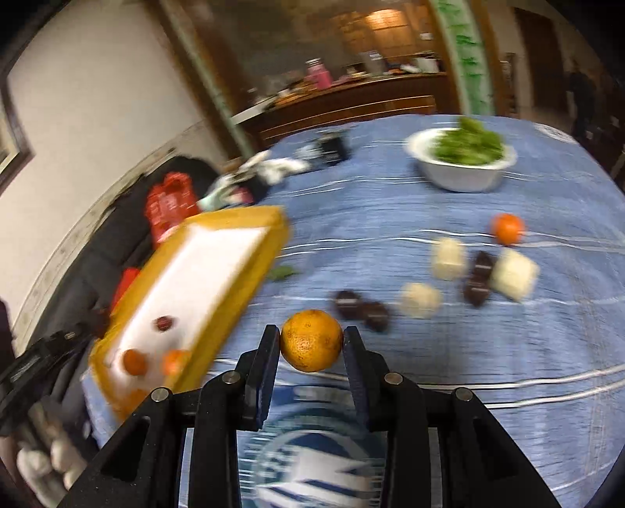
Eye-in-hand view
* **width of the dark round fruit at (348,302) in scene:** 2.2 centimetres
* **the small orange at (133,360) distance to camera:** 22.0 centimetres
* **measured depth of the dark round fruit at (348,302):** 18.9 centimetres
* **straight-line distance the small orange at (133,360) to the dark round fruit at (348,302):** 26.2 centimetres
